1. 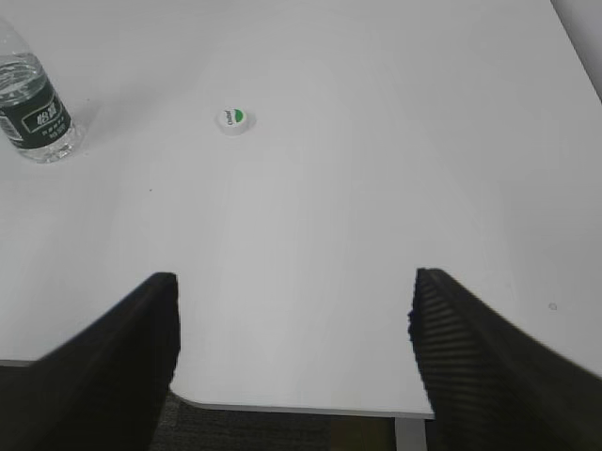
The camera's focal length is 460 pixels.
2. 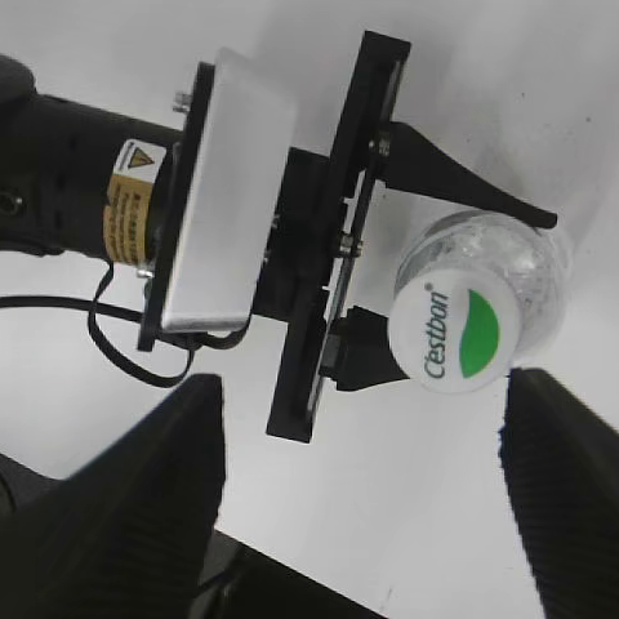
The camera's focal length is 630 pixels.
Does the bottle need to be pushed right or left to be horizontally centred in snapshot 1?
Right
